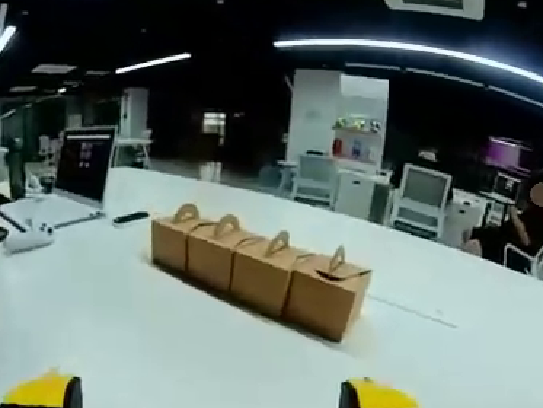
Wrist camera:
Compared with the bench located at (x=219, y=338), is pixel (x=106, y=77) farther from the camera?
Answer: yes
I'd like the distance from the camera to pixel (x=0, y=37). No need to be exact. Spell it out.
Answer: one thousand two hundred forty millimetres
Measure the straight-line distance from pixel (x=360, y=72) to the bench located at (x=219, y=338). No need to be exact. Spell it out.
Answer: five thousand five hundred thirty-seven millimetres
